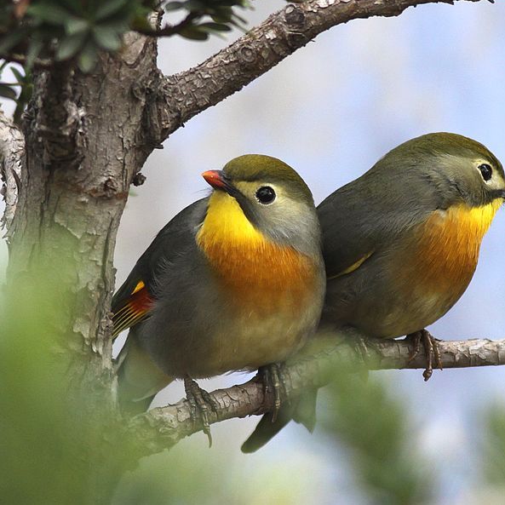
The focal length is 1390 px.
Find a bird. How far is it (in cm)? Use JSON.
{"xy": [404, 245], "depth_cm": 52.0}
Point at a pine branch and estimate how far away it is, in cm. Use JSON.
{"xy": [362, 358], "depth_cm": 50.0}
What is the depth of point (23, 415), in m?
0.252
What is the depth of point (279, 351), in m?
0.486
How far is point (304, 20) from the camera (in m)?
0.404
